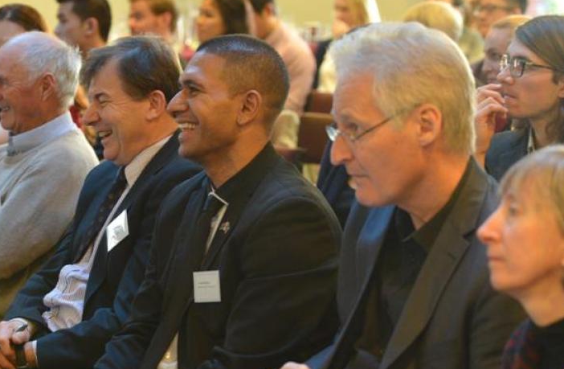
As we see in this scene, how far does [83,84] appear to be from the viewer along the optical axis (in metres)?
3.68

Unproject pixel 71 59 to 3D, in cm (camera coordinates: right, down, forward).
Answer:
(-76, -45, 420)

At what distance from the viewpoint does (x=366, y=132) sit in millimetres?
2355

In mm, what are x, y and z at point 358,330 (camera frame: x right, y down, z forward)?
(161, 304, 2434)

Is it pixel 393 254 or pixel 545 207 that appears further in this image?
pixel 393 254

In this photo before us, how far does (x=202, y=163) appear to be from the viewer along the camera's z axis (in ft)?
9.94

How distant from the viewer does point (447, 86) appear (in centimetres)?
233

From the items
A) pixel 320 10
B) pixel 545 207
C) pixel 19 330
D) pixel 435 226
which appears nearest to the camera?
pixel 545 207

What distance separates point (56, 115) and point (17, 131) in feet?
0.50

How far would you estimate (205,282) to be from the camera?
9.37 feet

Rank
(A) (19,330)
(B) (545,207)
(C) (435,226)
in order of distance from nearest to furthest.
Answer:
(B) (545,207), (C) (435,226), (A) (19,330)

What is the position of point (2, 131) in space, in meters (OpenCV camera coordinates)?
(-1.16, -0.22, 4.83)

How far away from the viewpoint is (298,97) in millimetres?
7428

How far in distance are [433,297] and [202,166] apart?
1187mm

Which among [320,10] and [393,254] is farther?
[320,10]

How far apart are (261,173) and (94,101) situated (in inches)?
33.2

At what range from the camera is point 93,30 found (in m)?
6.50

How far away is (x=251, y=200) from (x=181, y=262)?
25 centimetres

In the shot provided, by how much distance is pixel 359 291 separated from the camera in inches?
96.6

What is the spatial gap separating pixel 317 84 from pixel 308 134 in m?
3.19

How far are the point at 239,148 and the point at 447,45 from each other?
31.2 inches

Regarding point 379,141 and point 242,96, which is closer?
point 379,141

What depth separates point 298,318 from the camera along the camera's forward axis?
274 cm
